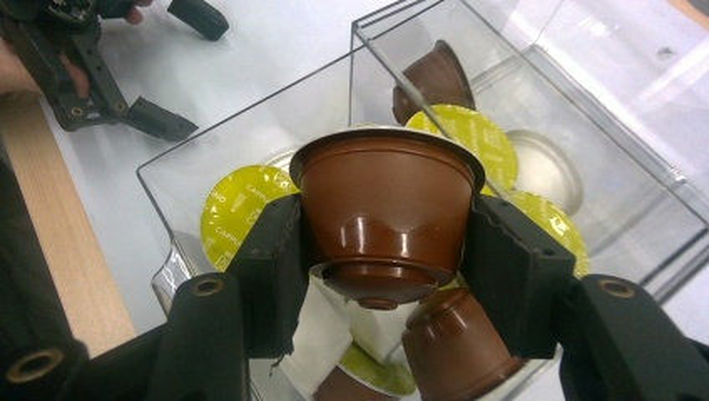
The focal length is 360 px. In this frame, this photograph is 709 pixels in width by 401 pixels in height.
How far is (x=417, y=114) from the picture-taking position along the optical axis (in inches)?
6.41

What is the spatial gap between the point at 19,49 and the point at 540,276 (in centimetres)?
27.1

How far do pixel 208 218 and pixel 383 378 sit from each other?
0.342 ft

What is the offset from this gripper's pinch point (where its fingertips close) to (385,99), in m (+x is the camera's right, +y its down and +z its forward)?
(0.008, -0.062, 0.087)

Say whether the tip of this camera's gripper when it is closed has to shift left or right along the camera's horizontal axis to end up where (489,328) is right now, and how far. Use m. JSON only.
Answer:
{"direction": "right", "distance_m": 0.039}

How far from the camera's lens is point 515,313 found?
0.07m

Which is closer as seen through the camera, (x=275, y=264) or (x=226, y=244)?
(x=275, y=264)

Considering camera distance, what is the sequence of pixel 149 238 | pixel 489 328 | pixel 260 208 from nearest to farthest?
1. pixel 489 328
2. pixel 260 208
3. pixel 149 238

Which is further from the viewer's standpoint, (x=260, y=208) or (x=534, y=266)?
(x=260, y=208)

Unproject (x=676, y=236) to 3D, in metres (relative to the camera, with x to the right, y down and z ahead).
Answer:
(0.125, 0.014, 0.140)

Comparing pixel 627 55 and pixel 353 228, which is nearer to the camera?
pixel 353 228

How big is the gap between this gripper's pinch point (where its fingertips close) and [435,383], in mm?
62

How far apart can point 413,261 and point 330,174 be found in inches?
1.07

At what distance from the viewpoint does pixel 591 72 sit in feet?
0.96

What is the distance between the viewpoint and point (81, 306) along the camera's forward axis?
0.754 ft

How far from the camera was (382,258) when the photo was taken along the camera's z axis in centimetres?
7.6

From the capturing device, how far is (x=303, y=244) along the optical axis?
8.8 cm

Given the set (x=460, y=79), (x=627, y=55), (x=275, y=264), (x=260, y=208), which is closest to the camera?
(x=275, y=264)

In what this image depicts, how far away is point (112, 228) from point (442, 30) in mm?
232

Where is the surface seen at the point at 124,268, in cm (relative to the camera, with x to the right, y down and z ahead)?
(-14.2, 4.2, 22.4)

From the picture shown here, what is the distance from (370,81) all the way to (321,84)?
29 mm

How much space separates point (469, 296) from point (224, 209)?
0.10m

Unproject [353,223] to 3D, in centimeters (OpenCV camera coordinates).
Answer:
(0.0, 0.5, 7.9)

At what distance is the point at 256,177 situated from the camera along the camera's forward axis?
156 mm

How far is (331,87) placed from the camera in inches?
6.84

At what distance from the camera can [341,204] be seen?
8.1cm

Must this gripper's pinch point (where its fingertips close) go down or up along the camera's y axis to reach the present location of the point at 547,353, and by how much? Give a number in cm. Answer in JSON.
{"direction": "down", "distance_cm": 2.4}
